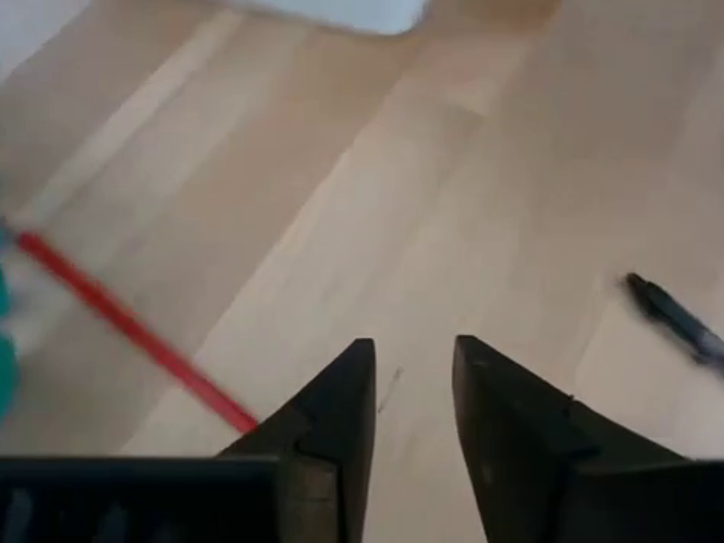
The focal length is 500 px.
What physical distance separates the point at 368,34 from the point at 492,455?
0.236 metres

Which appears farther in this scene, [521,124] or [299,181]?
[521,124]

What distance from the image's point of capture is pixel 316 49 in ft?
0.814

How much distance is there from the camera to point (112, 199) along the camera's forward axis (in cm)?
20.8

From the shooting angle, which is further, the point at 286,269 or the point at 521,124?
the point at 521,124

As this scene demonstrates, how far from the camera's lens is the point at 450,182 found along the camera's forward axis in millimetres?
238

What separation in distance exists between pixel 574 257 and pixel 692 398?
8.3 centimetres

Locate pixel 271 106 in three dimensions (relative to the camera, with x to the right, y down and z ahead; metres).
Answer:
(-0.043, -0.078, 0.234)

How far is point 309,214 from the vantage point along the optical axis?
0.221 m

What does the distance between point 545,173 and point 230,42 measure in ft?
0.553

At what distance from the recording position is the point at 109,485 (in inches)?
1.35

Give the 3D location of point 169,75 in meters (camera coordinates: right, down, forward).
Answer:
(-0.090, -0.091, 0.230)

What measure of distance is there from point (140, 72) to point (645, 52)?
27.5 centimetres

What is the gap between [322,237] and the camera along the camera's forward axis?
0.717 feet

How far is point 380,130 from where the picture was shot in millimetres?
240

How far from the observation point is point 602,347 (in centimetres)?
22.6
